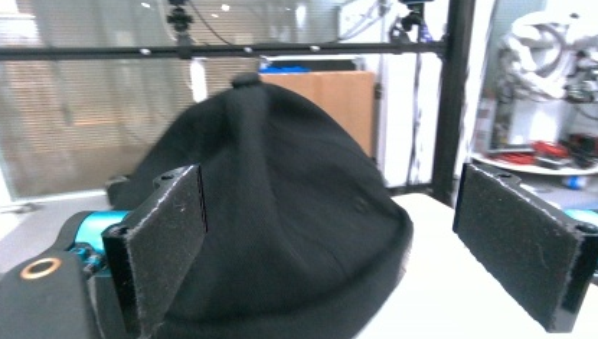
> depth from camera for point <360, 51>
About 125.4 cm.
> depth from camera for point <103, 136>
About 237.0 cm.
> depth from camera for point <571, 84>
About 258.6 cm.
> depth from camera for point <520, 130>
About 281.8 cm.
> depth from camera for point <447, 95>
About 135.5 cm.
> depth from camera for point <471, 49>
About 130.6 cm.
